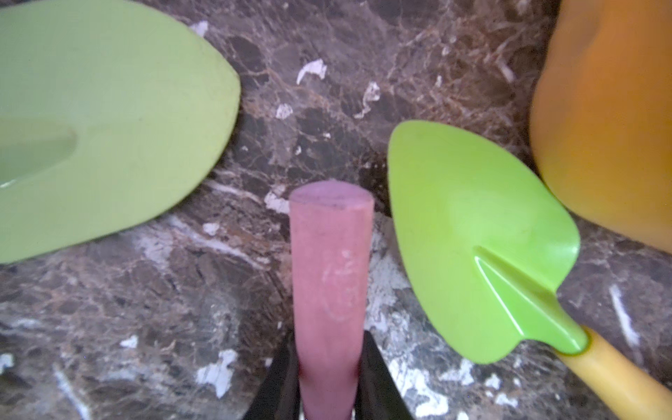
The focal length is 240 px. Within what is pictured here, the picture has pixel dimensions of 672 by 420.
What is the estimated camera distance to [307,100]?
92 mm

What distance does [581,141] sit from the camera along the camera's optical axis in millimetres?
75

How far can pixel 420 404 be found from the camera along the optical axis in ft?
0.341

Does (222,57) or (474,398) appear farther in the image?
(474,398)

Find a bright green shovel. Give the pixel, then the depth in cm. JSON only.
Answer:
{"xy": [473, 237], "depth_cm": 9.2}

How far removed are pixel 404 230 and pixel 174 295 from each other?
0.092 m

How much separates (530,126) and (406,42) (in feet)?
0.194

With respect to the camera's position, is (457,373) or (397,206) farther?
(457,373)

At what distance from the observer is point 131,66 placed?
0.083m

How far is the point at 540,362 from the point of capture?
10.8 centimetres

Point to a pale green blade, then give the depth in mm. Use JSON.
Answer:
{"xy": [91, 126], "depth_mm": 82}

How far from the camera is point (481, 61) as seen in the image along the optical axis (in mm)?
97

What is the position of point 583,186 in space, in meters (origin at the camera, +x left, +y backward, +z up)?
(-0.088, -0.080, 0.007)

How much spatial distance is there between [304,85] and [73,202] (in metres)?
0.092

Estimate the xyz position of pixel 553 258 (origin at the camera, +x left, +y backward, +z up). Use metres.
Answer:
(-0.092, -0.095, -0.019)

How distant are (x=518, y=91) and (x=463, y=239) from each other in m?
0.064

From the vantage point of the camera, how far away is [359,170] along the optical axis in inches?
3.76

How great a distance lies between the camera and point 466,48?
9.6 cm
